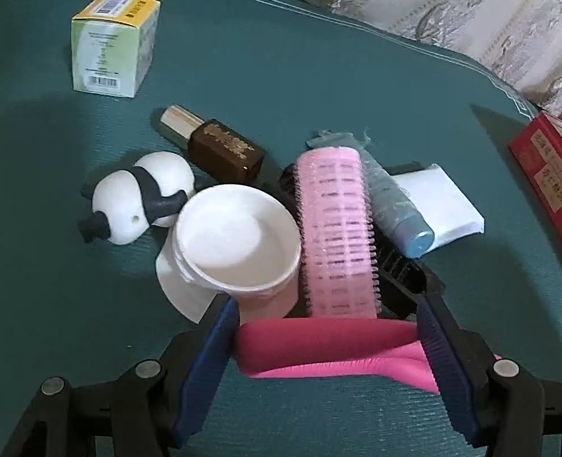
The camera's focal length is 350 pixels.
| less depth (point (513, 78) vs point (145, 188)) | Point (145, 188) |
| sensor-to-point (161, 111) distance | 195 mm |
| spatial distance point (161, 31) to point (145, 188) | 194 mm |
